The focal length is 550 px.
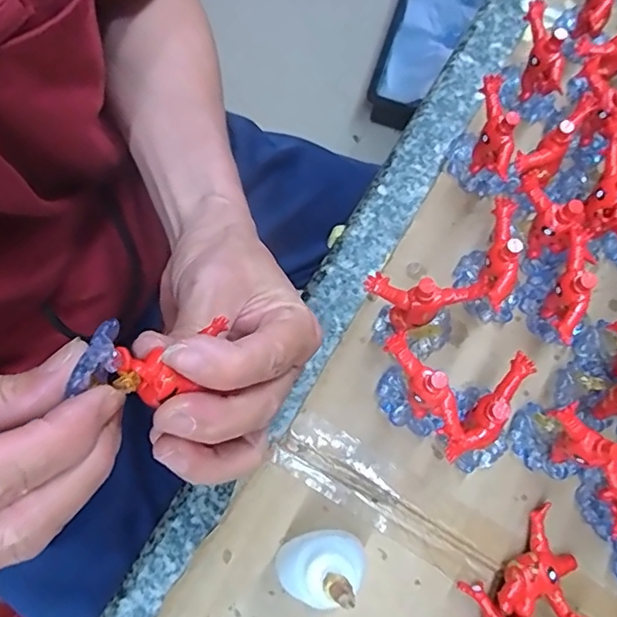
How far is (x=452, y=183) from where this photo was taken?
305mm

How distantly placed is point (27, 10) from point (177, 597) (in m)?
0.235

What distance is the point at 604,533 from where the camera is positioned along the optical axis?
0.246 metres

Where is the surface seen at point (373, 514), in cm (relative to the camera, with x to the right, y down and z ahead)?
(2.9, 9.2, 24.7)

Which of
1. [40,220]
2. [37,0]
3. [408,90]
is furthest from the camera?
[408,90]

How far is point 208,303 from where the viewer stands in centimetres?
21.0

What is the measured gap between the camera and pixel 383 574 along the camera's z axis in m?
0.239

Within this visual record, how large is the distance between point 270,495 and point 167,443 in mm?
74

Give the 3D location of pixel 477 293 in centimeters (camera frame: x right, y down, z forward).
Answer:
(7.1, -0.6, 23.2)

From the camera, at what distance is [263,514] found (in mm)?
242

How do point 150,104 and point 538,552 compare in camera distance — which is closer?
point 538,552

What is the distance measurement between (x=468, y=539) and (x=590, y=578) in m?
0.057

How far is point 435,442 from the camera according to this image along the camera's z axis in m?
0.257

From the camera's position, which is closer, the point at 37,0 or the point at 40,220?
the point at 37,0

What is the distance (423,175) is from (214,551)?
220mm

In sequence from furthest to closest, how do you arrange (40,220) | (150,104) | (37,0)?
(150,104) → (40,220) → (37,0)

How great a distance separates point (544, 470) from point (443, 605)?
0.076 metres

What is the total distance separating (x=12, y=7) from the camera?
192mm

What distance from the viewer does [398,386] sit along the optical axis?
259 mm

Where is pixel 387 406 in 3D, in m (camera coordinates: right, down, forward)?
(0.037, 0.046, 0.259)

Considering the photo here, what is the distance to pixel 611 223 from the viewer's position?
252 millimetres

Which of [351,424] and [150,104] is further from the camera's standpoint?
[150,104]

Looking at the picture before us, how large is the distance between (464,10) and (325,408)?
4.041 feet
